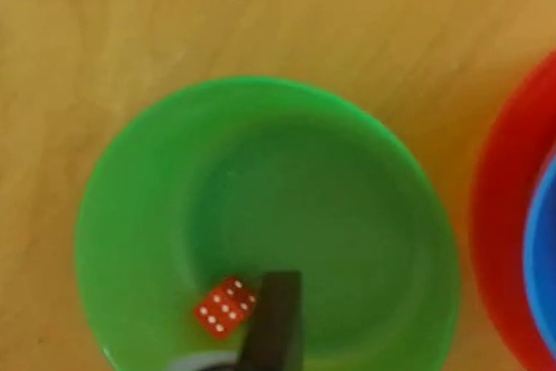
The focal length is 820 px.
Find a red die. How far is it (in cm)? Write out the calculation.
Location: (229, 303)
Edge pixels: (204, 328), (245, 287)
Apparent span = sqrt((245 - 204)**2 + (328 - 287)**2) = 58 px
True span ~ 2.0 cm
Depth = focal length * true span / apparent span = 820 * 2.0 / 58 = 28.3 cm
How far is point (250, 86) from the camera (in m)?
0.239
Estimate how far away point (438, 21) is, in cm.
26.6
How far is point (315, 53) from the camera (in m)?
0.277
